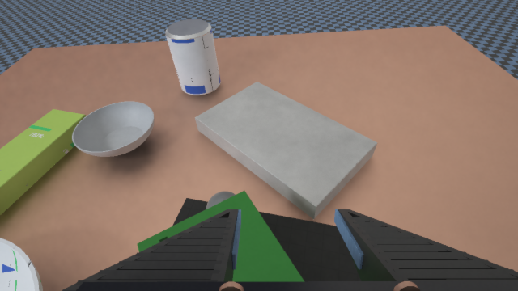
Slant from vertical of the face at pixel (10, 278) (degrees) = 50
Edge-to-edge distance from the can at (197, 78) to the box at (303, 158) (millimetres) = 64
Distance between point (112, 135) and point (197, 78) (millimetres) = 163
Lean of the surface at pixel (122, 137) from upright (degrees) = 90
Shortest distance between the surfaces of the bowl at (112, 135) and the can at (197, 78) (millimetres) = 85
